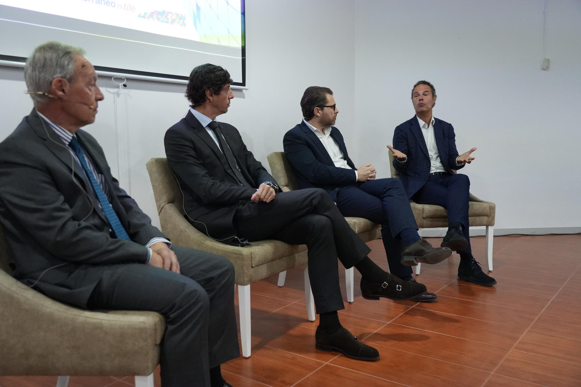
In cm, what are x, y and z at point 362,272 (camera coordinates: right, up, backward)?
(35, -39, -233)

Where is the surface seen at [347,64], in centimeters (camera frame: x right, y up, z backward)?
(55, 125, -467)

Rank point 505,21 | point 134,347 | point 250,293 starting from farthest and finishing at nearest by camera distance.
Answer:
point 505,21, point 250,293, point 134,347

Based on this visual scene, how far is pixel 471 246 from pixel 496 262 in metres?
0.65

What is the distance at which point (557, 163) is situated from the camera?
4652 mm

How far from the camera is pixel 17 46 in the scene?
219 centimetres

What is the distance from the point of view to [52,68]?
54.4 inches

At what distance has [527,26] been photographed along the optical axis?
452cm

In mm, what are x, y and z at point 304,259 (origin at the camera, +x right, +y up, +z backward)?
(68, -335, -2414)

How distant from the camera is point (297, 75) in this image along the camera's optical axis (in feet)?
12.9

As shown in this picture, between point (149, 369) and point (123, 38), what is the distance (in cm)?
195

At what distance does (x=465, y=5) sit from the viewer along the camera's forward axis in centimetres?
459

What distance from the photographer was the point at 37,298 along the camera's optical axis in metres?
1.22

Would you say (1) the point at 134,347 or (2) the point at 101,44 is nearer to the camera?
(1) the point at 134,347

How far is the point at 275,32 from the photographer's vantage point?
12.1ft

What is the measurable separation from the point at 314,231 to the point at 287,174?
100 centimetres

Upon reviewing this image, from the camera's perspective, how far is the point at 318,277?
212 cm

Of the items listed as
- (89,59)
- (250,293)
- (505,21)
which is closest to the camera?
(89,59)

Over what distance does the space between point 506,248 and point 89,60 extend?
356cm

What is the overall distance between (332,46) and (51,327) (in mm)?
3735

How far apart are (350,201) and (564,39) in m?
3.11

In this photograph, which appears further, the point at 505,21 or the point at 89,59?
the point at 505,21
